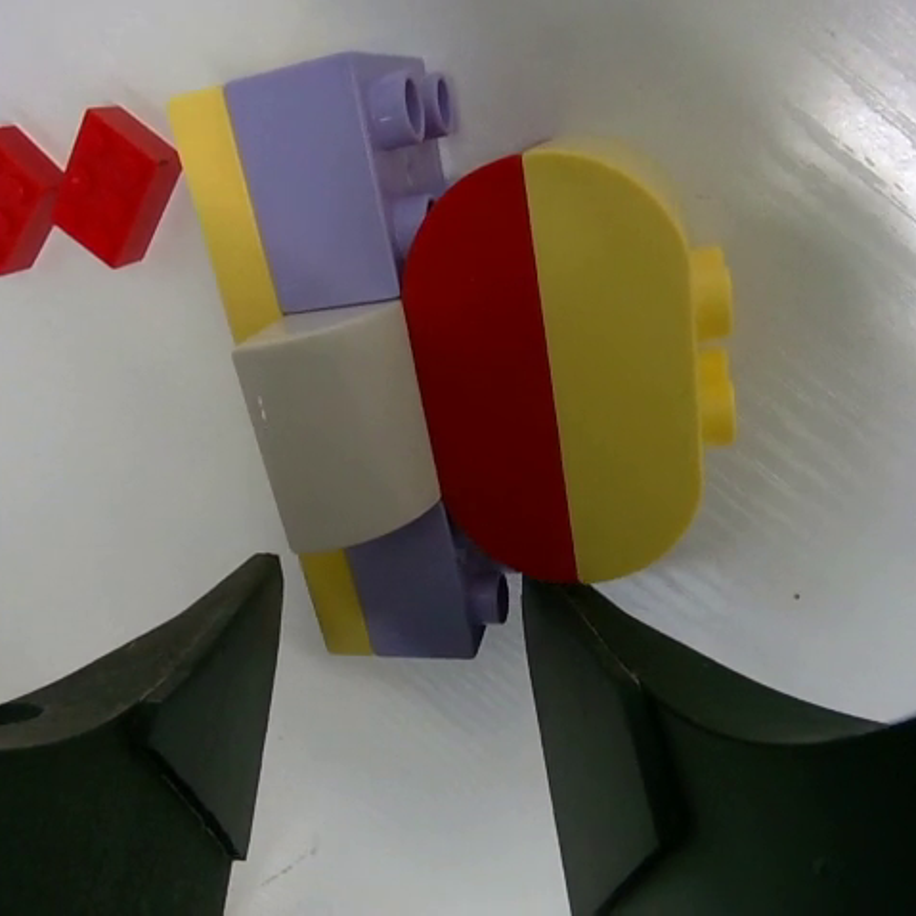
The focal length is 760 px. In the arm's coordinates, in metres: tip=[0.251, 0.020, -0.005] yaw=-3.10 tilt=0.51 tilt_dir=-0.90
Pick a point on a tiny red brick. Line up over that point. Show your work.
Tiny red brick: pixel (121, 174)
Going straight down, the gripper lands at: (399, 575)
Gap right in the picture: about -0.053 m
Gap up in the picture: about 0.072 m
Picture right, in the arm's axes = (cos(yaw), sin(yaw)) = (cos(-3.10), sin(-3.10)) = (-0.999, -0.042)
Picture up, in the arm's axes = (-sin(yaw), cos(yaw)) = (0.042, -0.999)
Move = gap right * picture right + gap up * picture up = -0.053 * (-0.999, -0.042) + 0.072 * (0.042, -0.999) = (0.056, -0.070) m
Target = tip + move = (0.251, 0.020) + (0.056, -0.070) = (0.307, -0.050) m
Length of the move = sqrt(0.056^2 + (-0.070)^2) = 0.090 m
Already lined up (within 0.02 m)? 0.090 >= 0.02, so no
